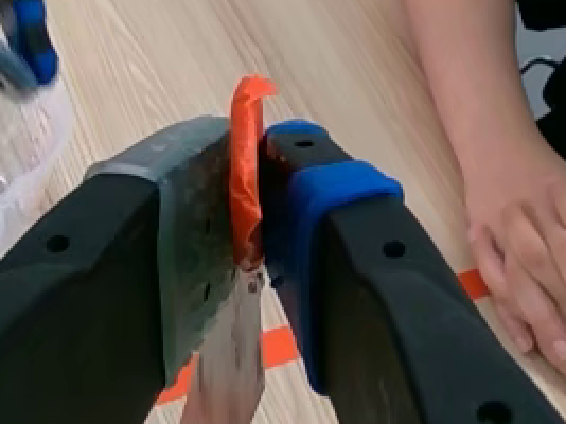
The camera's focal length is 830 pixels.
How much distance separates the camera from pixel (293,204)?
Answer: Around 11 centimetres.
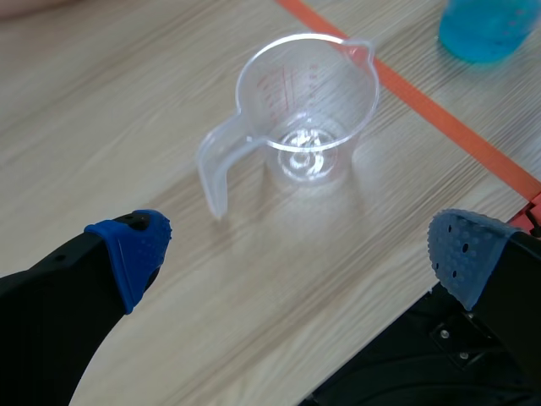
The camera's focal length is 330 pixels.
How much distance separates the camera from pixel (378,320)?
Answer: Around 24 centimetres.
